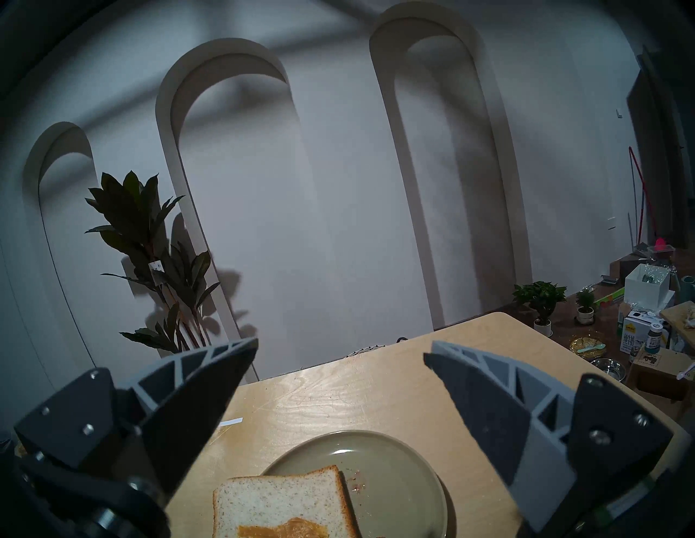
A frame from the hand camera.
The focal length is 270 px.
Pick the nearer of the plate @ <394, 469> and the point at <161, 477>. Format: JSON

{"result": "point at <161, 477>"}

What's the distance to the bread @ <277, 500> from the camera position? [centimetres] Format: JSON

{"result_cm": 22.0}

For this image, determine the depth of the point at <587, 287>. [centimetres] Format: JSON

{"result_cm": 178.3}

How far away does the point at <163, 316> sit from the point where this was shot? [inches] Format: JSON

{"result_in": 60.9}

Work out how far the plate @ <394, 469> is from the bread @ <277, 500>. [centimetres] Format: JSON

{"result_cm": 12.0}

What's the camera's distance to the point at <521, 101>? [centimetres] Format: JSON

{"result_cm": 149.5}

